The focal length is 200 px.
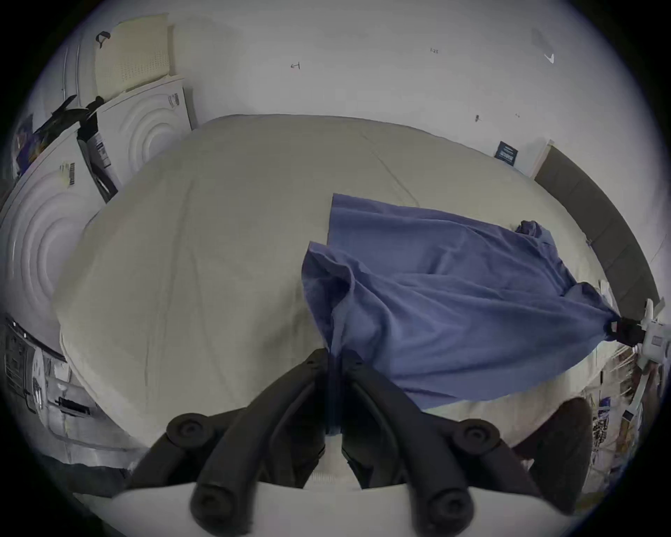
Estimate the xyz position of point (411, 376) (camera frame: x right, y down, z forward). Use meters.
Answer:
(0.066, 0.094, 0.151)

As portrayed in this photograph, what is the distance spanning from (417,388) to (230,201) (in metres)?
0.379

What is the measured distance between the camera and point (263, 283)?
22.4 cm

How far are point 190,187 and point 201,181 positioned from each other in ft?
0.091

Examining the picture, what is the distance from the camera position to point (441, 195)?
0.376m

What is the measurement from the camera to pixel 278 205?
304 mm

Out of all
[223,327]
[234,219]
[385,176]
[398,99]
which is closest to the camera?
[223,327]

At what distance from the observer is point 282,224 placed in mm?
280

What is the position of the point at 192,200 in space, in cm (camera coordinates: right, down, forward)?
(-27.8, -13.4, 30.5)

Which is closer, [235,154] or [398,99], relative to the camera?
[235,154]

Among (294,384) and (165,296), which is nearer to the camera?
(294,384)

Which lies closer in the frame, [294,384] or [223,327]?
[294,384]

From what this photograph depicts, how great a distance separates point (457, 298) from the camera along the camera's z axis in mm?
195

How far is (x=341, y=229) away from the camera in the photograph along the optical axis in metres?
0.275

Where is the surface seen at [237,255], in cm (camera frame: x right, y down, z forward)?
(-13.1, -1.8, 24.3)

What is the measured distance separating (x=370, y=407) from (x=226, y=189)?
402 mm

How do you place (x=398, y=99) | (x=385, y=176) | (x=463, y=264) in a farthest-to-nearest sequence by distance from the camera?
(x=398, y=99), (x=385, y=176), (x=463, y=264)

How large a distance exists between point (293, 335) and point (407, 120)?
3.622 ft

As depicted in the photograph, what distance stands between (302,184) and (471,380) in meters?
0.386

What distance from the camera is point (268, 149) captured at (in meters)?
0.443

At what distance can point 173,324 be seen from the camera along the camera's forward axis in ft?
0.590

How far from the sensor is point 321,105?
0.772 meters

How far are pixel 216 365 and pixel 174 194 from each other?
37.9 centimetres
